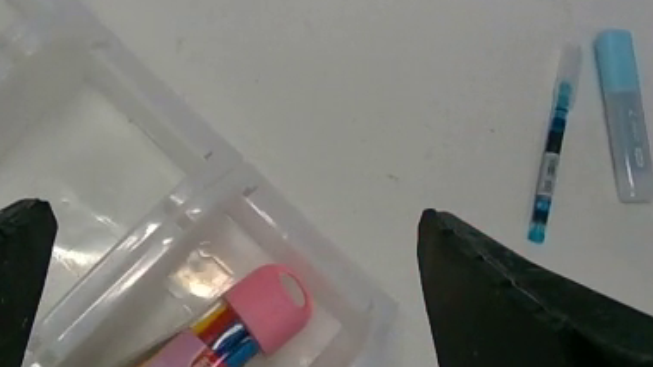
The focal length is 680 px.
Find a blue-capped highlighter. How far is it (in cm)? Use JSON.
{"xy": [631, 161], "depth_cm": 44.4}
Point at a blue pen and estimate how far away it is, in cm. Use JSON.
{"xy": [565, 83], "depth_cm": 45.9}
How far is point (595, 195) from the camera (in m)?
0.444
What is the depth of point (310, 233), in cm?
38.3
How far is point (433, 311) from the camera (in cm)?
13.6
